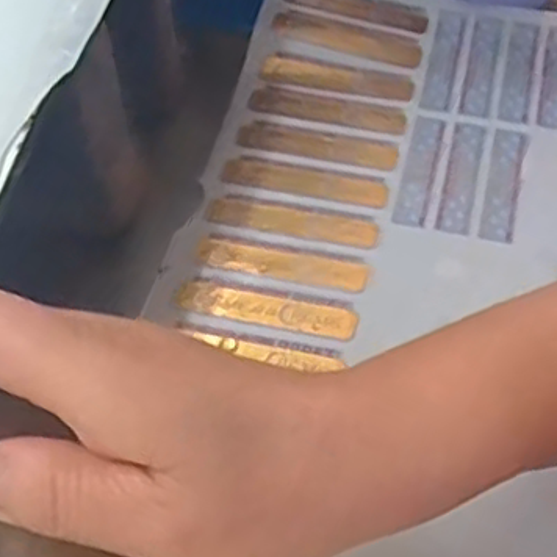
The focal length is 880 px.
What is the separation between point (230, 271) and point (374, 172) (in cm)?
10.7

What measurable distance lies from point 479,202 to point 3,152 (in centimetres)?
26.0

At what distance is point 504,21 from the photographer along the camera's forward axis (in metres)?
0.576

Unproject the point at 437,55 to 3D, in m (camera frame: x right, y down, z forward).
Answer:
(0.104, -0.144, 0.567)

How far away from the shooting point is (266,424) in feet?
0.752

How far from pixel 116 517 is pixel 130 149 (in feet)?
0.893

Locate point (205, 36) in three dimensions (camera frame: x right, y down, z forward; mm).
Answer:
(-45, -155, 579)

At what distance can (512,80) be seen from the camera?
552mm

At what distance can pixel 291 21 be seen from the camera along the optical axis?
0.576m

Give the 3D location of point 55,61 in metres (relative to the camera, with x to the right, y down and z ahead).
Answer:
(-0.090, -0.089, 0.377)

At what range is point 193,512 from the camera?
22.4cm

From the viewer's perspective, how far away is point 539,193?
0.498m

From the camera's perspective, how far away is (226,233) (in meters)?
0.487

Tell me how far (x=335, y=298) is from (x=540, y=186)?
0.144m

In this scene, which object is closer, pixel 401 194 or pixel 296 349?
pixel 296 349

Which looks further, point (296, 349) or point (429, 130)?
point (429, 130)

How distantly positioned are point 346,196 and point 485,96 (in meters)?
0.120

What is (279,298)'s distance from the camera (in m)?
0.459

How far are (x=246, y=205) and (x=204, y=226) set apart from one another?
0.086 ft

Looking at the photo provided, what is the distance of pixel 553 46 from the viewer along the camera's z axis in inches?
22.41
